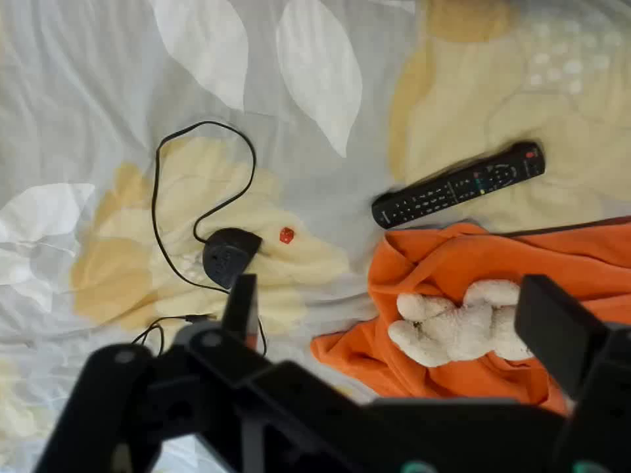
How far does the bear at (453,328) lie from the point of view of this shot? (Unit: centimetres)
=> 65.5 centimetres
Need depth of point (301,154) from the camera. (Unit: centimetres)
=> 62.1 centimetres
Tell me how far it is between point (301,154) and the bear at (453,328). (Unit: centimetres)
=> 30.9 centimetres
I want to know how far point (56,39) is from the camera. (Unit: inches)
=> 22.4 inches
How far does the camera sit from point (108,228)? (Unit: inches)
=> 27.8 inches
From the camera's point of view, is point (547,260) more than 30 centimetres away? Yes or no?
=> Yes
